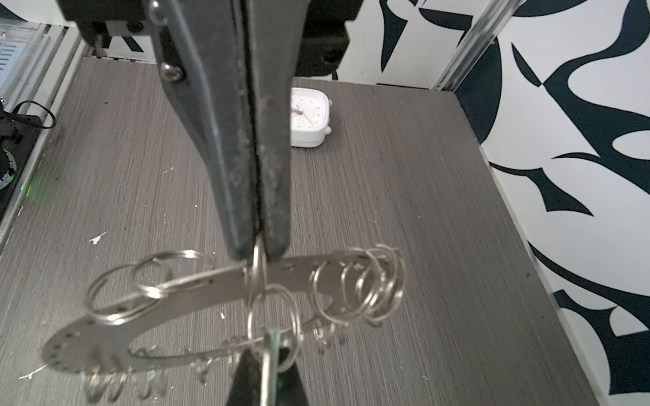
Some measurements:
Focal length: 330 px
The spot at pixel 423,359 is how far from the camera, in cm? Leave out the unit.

43.0

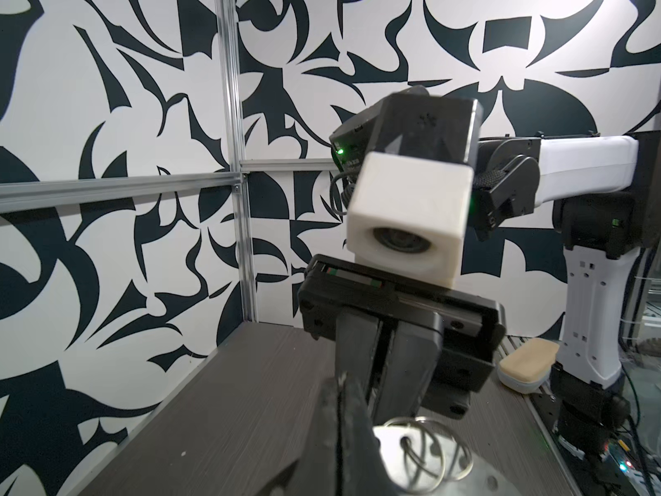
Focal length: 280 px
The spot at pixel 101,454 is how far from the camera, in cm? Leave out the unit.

49.2

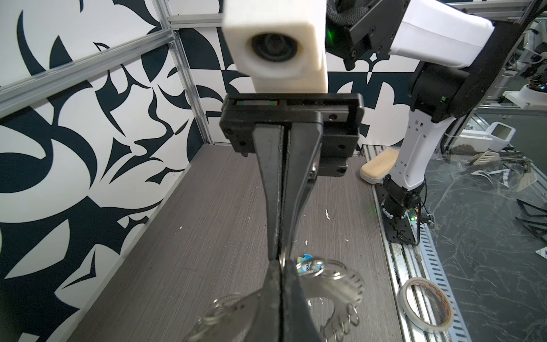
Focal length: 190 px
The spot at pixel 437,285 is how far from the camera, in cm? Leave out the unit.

42.8

